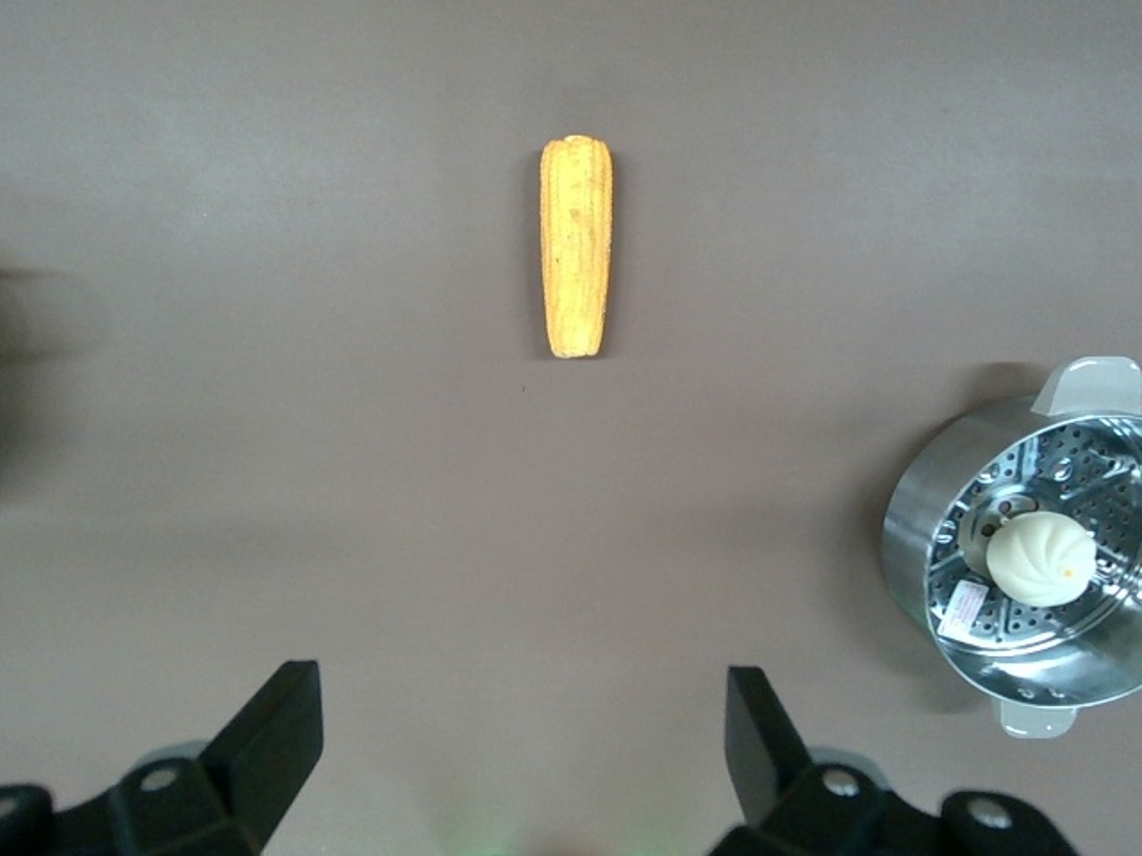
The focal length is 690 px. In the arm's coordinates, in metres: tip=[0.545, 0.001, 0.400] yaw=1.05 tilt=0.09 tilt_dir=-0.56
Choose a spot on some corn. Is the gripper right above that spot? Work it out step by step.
Corn: at (577, 161)
Going straight down, the gripper lands at: (559, 400)
Offset right in the image ≈ 0.015 m
Offset up in the image ≈ 0.175 m
Image right, in the arm's axes = (cos(yaw), sin(yaw)) = (cos(1.05), sin(1.05)) = (0.498, 0.867)
Image up, in the arm's axes = (-sin(yaw), cos(yaw)) = (-0.867, 0.498)
Move = offset right × image right + offset up × image up = 0.015 × (0.498, 0.867) + 0.175 × (-0.867, 0.498) = (-0.144, 0.100) m
Goal = tip + move = (0.545, 0.001) + (-0.144, 0.100) = (0.401, 0.101) m
Distance to move = √((-0.144)² + 0.100²) = 0.175 m
Lined up (within 0.02 m)? 0.175 ≥ 0.02, so no
